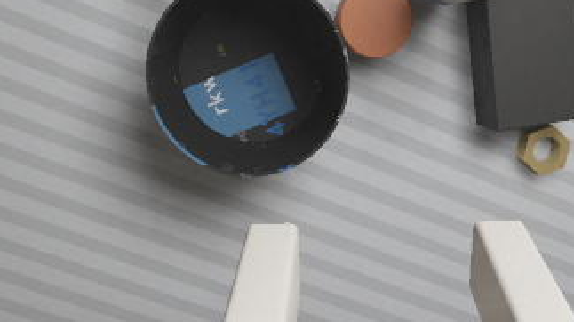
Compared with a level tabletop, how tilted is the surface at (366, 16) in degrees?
0°

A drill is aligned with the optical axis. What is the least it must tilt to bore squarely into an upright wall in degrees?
81°

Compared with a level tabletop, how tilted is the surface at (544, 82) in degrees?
0°

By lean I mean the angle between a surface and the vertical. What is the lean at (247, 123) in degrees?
90°

